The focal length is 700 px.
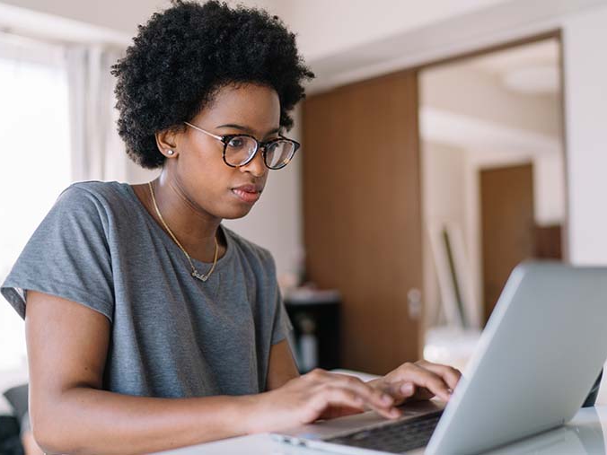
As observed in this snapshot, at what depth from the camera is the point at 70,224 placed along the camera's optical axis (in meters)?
1.09

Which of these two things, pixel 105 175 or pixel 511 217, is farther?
pixel 511 217

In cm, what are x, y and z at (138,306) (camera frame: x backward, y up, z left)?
(-114, -13, 27)

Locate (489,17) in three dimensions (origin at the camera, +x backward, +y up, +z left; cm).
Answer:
(-324, 99, -87)

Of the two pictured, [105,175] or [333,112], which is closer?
[105,175]

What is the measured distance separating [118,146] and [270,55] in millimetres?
2413

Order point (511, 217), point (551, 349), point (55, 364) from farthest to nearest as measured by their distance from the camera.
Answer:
point (511, 217)
point (55, 364)
point (551, 349)

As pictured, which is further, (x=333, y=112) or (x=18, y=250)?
(x=333, y=112)

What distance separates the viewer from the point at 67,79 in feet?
11.6

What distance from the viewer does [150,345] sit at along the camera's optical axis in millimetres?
1150

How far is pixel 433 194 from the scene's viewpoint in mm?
7571

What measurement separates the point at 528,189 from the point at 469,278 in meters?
1.16

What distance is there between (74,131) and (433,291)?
4.82 meters

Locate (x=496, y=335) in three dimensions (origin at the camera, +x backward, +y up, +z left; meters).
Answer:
(-0.66, -0.10, -0.18)

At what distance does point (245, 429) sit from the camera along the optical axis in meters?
0.85

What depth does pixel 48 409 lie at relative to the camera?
37.7 inches

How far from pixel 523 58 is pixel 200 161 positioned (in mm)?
4668

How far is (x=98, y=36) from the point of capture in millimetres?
3439

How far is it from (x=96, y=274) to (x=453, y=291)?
6.68 metres

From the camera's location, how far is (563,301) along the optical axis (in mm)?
720

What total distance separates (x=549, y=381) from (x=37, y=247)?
745 millimetres

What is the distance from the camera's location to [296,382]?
86 centimetres

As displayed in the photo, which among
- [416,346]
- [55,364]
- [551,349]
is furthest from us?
[416,346]
